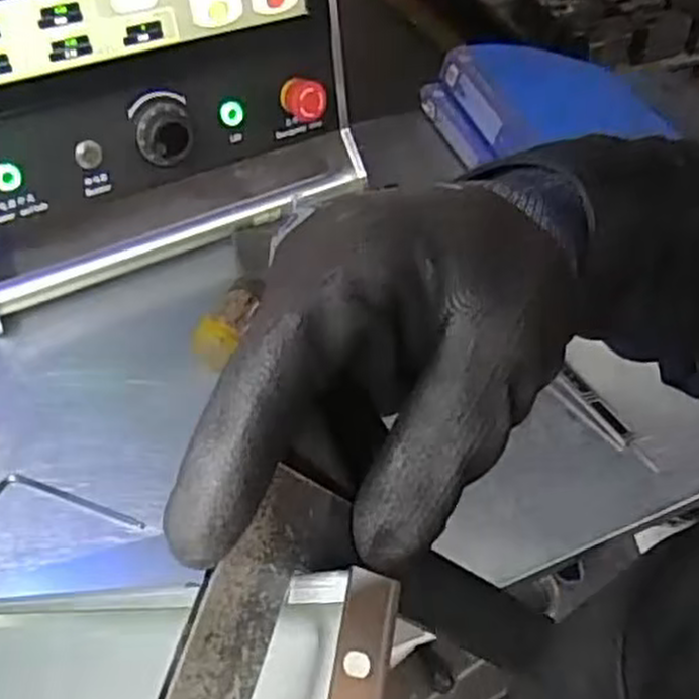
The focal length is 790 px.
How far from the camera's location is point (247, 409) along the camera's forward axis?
174 millimetres

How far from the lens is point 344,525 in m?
0.201

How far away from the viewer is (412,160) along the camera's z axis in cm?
98.7

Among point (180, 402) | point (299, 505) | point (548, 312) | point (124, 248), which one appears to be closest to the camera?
point (299, 505)

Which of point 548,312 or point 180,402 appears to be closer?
point 548,312

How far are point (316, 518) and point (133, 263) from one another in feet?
2.201

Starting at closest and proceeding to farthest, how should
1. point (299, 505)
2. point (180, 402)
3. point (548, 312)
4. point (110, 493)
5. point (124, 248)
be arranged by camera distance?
point (299, 505) < point (548, 312) < point (110, 493) < point (180, 402) < point (124, 248)

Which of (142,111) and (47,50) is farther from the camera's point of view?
(142,111)

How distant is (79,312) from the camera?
0.798 metres

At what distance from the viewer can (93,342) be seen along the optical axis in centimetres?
77.6

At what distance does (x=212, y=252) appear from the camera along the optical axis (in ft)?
2.842

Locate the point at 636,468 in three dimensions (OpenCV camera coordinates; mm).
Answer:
(262, 108, 708)

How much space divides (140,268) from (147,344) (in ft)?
0.285

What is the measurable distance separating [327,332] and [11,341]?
0.670 m

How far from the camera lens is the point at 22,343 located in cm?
77.4

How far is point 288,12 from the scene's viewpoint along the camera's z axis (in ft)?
2.650

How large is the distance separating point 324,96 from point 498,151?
25.5 centimetres

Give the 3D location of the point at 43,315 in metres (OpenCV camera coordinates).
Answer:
(-0.299, -0.032, 0.780)

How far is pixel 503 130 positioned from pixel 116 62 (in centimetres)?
46.8

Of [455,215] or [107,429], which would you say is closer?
[455,215]

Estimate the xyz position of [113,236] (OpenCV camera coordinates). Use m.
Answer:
(-0.263, -0.125, 0.892)

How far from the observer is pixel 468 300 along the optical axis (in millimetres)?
209

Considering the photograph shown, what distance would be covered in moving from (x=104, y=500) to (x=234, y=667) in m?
0.514
